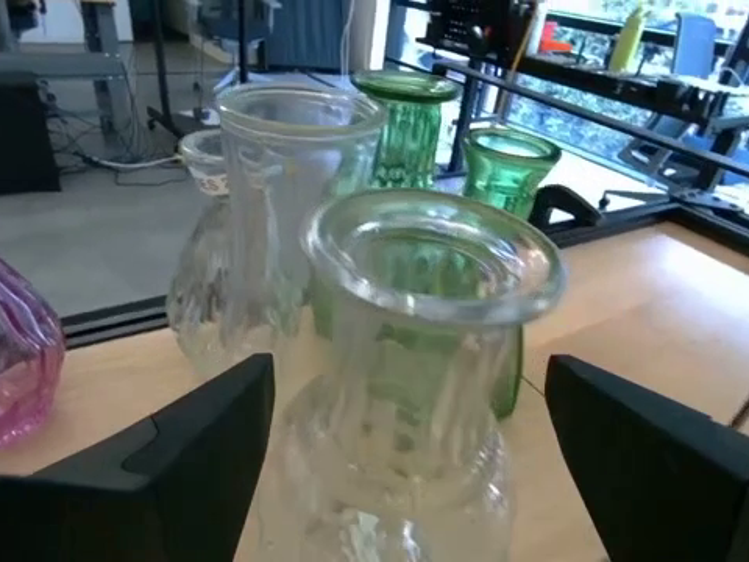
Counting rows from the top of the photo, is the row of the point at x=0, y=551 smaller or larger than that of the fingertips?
Larger.

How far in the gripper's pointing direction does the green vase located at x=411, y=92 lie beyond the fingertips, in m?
~0.131 metres.

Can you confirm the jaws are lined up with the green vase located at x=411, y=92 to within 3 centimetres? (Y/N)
N.

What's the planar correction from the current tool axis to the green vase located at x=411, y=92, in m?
Right: 0.010 metres, up: 0.059 metres.

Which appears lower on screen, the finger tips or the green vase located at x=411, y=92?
The finger tips.

